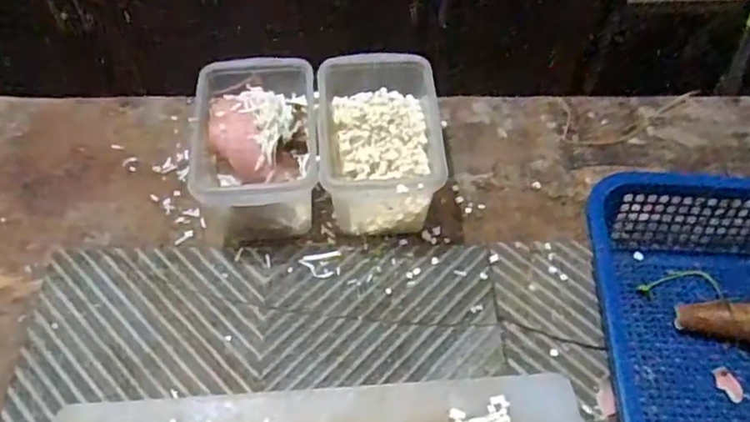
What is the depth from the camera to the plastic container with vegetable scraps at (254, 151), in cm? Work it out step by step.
Edge pixels: (251, 58), (251, 240)
Real size across the view ≈ 16.7 cm
Size in pixels = 240 − 58 = 182 px
Focal length ≈ 640 px
Distance = focal length × real size / size in pixels = 640 × 16.7 / 182 = 58.7 cm
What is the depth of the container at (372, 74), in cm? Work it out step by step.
Edge pixels: (382, 53), (382, 233)
Real size across the view ≈ 16.7 cm
Size in pixels = 233 − 53 = 180 px
Distance = focal length × real size / size in pixels = 640 × 16.7 / 180 = 59.4 cm
